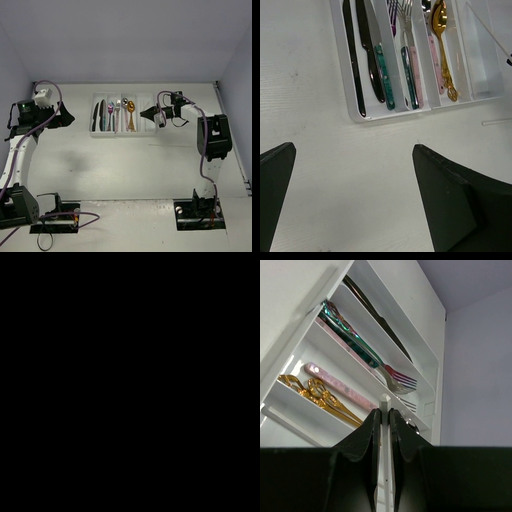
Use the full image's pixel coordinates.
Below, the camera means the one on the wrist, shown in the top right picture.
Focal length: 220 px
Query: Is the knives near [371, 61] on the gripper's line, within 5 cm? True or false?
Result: False
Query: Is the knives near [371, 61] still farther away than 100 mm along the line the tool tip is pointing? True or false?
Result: True
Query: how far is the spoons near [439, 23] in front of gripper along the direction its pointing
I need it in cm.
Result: 33.8 cm from the fingertips.
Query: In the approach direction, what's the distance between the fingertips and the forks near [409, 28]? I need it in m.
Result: About 0.314 m, forward only.
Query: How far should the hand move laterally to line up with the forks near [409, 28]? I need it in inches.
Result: Looks like 3.7 in to the right.
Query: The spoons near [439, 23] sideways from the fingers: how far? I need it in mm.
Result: Probably 157 mm to the right.
